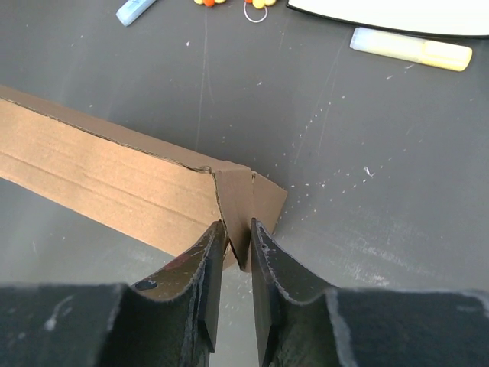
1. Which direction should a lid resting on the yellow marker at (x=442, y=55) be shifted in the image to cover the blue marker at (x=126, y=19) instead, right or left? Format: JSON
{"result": "left"}
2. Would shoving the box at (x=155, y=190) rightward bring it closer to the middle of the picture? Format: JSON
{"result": "yes"}
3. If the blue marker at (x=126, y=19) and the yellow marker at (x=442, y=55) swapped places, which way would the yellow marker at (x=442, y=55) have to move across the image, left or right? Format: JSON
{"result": "left"}
